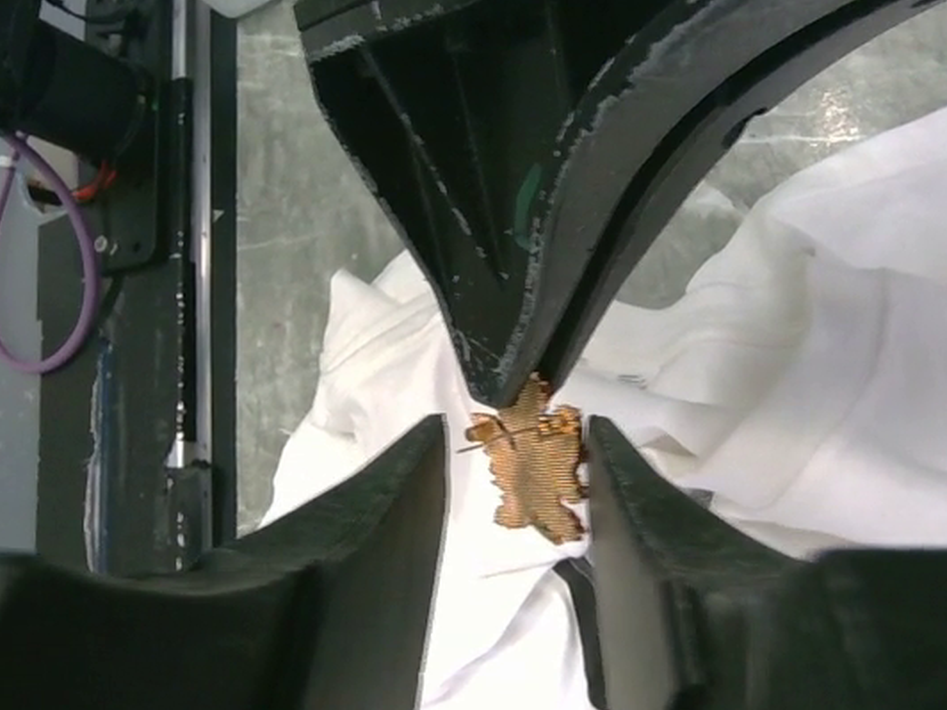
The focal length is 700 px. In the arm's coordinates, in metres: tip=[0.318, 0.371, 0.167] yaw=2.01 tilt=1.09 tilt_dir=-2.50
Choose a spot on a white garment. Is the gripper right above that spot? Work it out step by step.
White garment: at (871, 374)
Where the gripper would land: (522, 432)
Gap right in the image ≈ 0.075 m
Gap up in the image ≈ 0.020 m
Image right, in the arm's axes = (cos(yaw), sin(yaw)) = (cos(2.01), sin(2.01)) = (-0.425, 0.905)
Image up, in the arm's axes = (-sin(yaw), cos(yaw)) = (-0.905, -0.425)
Move = gap right × image right + gap up × image up = 0.075 × (-0.425, 0.905) + 0.020 × (-0.905, -0.425) = (-0.050, 0.059) m
Target = tip + move = (0.318, 0.371) + (-0.050, 0.059) = (0.268, 0.430) m
Length of the move = √((-0.050)² + 0.059²) = 0.077 m
Lined up (within 0.02 m)? 0.077 ≥ 0.02, so no
